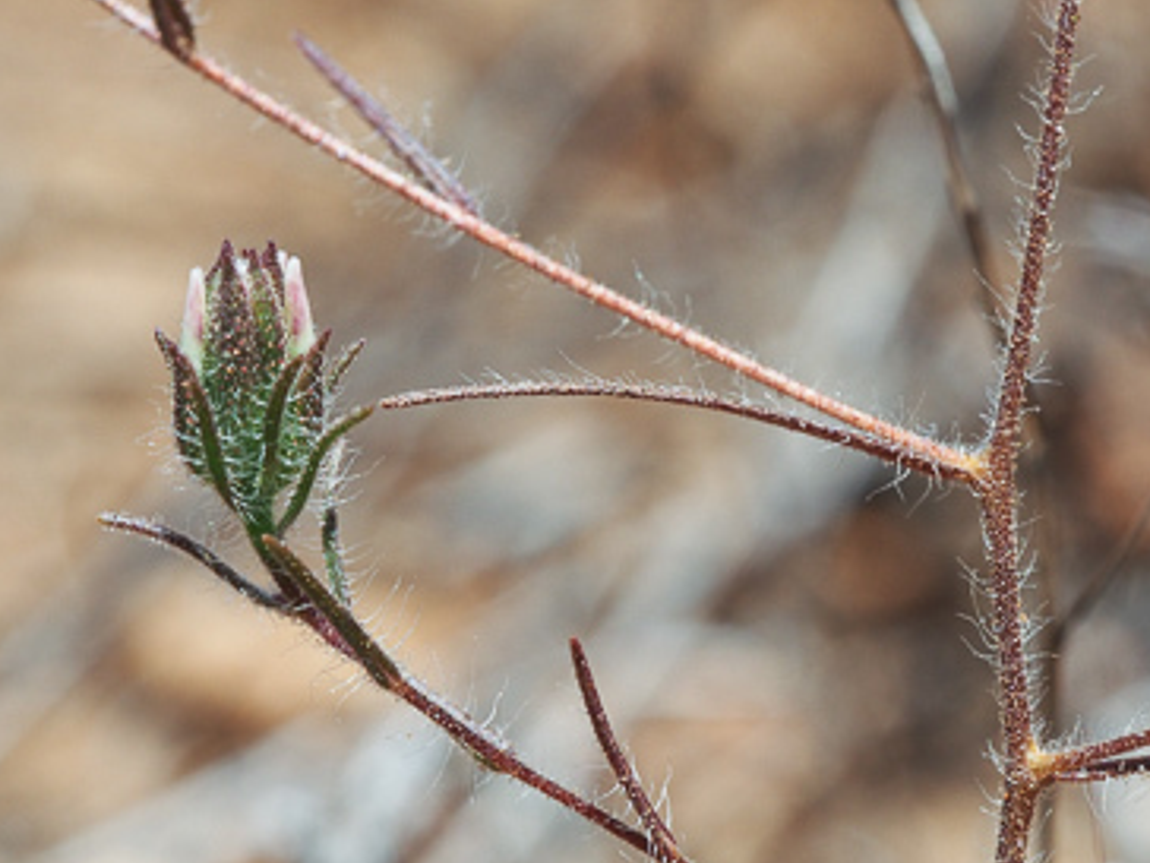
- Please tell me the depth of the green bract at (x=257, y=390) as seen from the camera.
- 9.1 cm
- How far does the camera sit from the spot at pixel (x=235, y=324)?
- 9.1 cm
